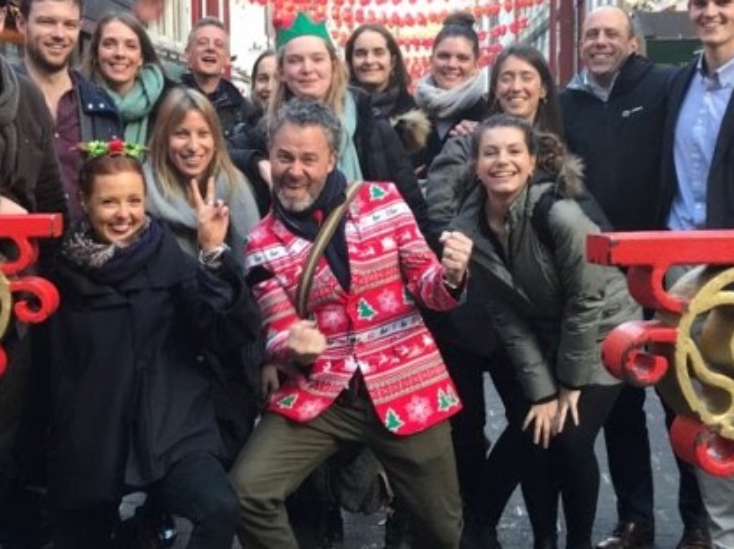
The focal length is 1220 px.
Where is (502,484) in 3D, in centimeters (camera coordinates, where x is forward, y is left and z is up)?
(421, -46, -72)

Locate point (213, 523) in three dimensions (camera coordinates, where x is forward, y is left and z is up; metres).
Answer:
(3.15, 0.39, -0.63)

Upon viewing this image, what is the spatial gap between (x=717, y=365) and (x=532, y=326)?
104 centimetres

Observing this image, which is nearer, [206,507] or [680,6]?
[206,507]

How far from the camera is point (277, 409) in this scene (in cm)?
345

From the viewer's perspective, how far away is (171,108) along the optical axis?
3772 millimetres

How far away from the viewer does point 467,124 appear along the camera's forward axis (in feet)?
14.1

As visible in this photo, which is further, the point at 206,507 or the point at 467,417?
the point at 467,417

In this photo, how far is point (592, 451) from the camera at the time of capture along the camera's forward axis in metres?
3.99

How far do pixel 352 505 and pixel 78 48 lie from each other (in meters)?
2.01

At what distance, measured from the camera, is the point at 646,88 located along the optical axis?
4.33 m

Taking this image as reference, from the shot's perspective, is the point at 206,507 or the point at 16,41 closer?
the point at 206,507

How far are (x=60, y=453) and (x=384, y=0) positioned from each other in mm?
24580

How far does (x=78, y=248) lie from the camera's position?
11.1ft

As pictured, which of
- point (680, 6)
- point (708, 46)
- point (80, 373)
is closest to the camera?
point (80, 373)

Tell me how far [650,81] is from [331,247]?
1.55 m

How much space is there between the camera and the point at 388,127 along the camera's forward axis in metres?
4.19

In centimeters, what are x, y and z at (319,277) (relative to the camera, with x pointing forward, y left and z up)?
(342, 13, -1)

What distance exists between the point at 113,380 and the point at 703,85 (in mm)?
2157

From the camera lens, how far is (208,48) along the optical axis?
500 centimetres

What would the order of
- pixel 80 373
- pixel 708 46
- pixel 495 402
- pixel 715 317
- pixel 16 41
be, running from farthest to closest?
pixel 16 41 → pixel 495 402 → pixel 708 46 → pixel 80 373 → pixel 715 317

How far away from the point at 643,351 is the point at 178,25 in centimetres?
3338

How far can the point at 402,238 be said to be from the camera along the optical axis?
3475 millimetres
